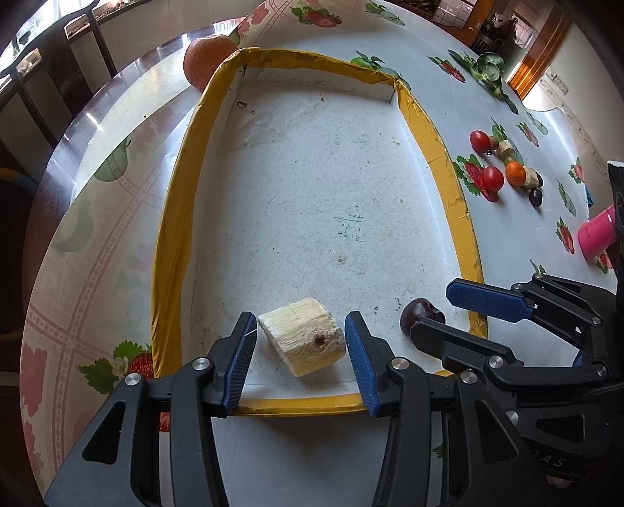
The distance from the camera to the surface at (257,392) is 117mm.
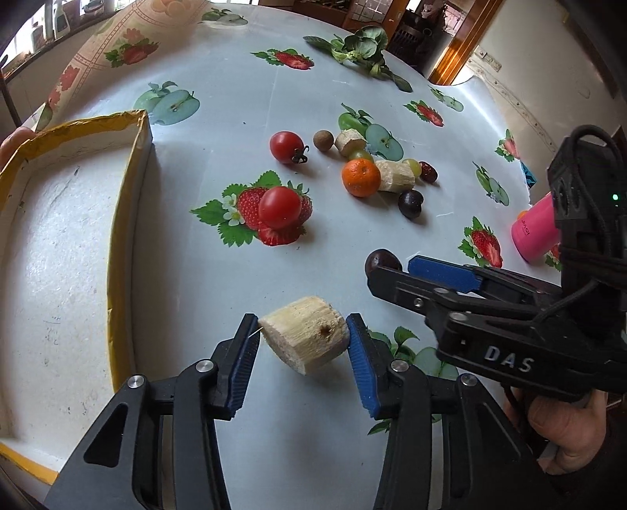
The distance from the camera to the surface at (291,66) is 264mm.
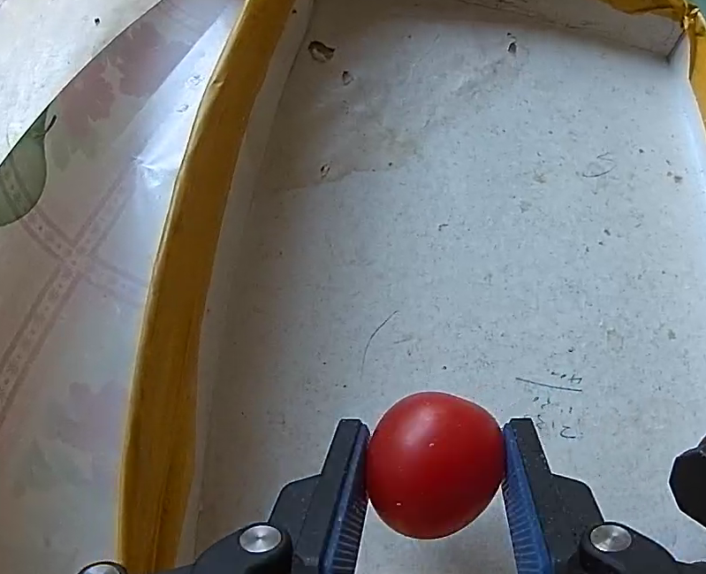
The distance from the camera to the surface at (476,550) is 140mm.
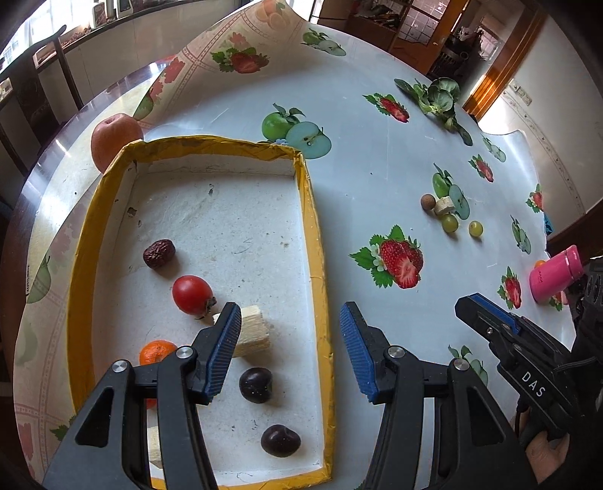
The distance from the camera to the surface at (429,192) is 286mm.
